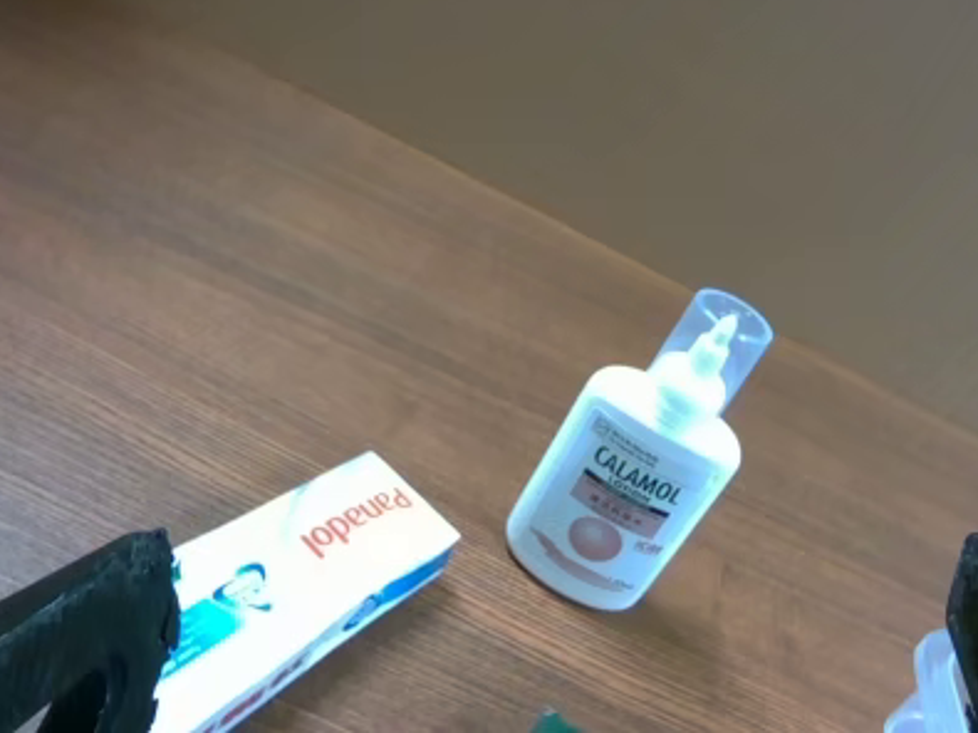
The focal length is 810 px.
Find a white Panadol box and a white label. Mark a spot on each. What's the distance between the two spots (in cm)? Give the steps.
White Panadol box: at (308, 575), depth ~ 24.8 cm
White label: at (642, 479), depth ~ 28.8 cm
Offset across the image ~ 10.9 cm
Depth offset = 28.8 - 24.8 = 4.0 cm
Distance = sqrt(offset across the image**2 + depth offset**2) = sqrt(10.9**2 + 4.0**2) = 11.6 cm
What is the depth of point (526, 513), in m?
0.32
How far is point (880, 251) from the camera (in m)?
0.59
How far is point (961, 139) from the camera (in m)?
0.55
